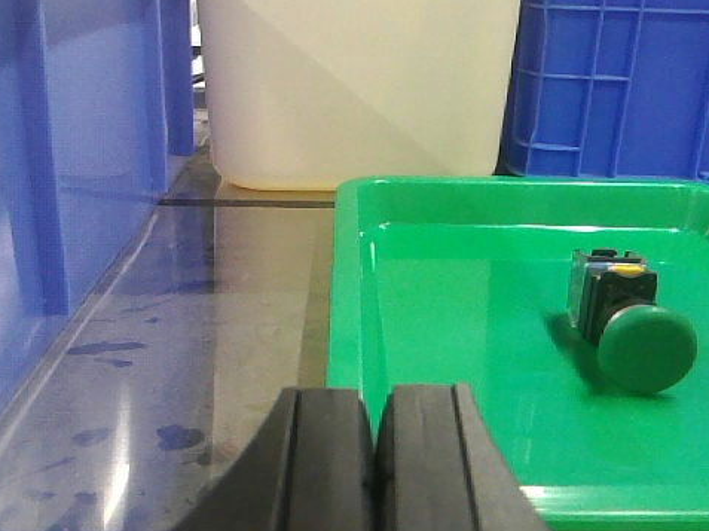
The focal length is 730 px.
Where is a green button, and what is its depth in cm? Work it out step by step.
Position in the image: (650, 342)
Opposite edges: (605, 328), (689, 370)
Span in the image = √((689 − 605)² + (370 − 328)²) = 94 px
Real span ≈ 3.7 cm
Distance = focal length × real span / span in the image = 730 × 3.7 / 94 = 28.7 cm
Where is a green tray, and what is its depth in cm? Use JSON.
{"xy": [452, 266], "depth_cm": 42.2}
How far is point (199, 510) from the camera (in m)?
0.079
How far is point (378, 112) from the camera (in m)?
0.528
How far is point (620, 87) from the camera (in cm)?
55.8
